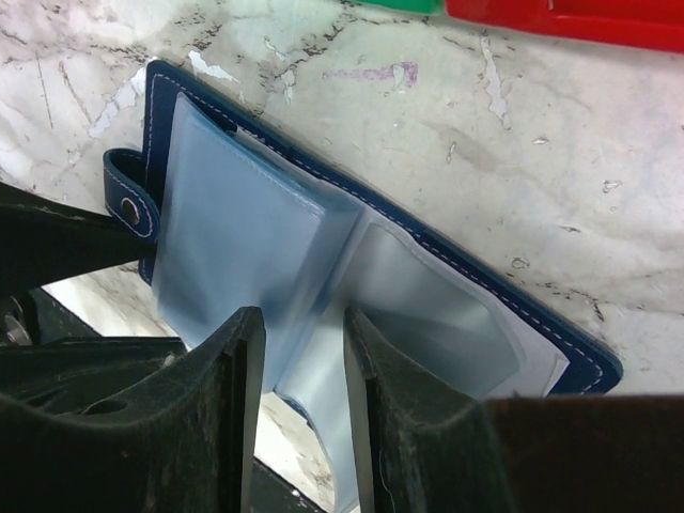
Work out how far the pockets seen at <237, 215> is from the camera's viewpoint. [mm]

~141 millimeters

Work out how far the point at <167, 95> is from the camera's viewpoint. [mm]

~148 millimeters

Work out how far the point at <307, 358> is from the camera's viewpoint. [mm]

~163 millimeters

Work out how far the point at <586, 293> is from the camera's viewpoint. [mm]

~111 millimeters

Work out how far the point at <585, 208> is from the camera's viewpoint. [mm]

~104 millimeters

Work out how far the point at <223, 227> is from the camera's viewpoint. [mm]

~147 millimeters

